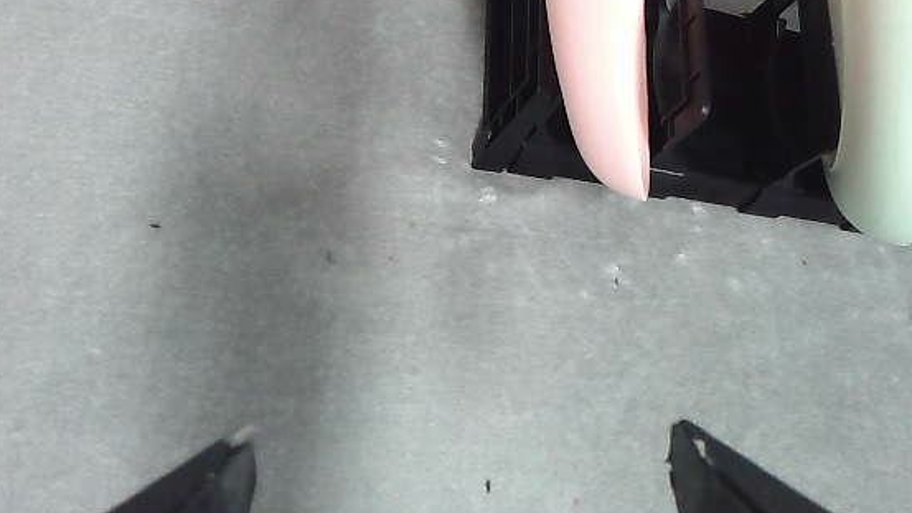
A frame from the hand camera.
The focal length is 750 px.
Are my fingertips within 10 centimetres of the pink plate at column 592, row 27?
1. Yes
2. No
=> 2
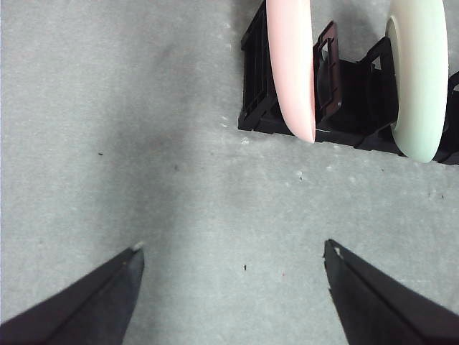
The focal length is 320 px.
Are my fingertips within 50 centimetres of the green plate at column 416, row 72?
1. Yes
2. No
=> 1
